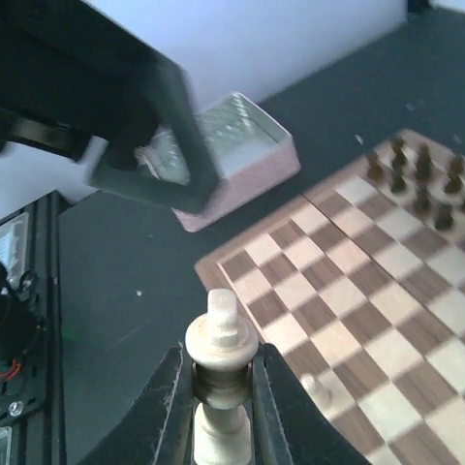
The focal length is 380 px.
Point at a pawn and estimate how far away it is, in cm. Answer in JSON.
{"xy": [443, 223], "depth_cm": 32.8}
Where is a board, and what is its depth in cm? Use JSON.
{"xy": [376, 302], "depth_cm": 31.2}
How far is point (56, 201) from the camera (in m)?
0.676
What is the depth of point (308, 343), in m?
0.313
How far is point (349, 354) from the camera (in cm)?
29.5
